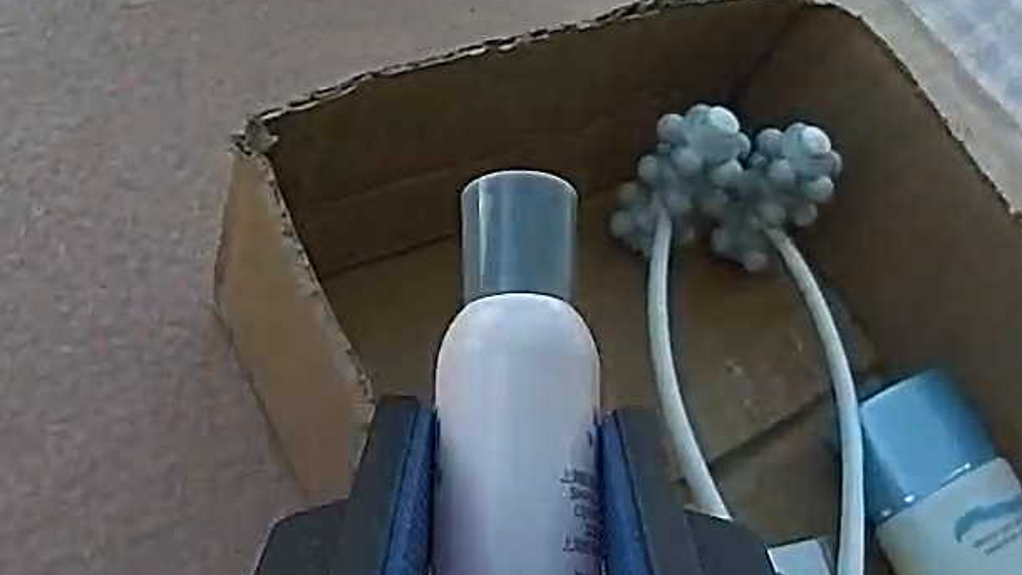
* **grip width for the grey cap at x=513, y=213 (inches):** 0.6
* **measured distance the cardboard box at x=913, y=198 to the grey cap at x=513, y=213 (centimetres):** 16.9
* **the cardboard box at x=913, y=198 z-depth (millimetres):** 260
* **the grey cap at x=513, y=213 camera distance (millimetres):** 129
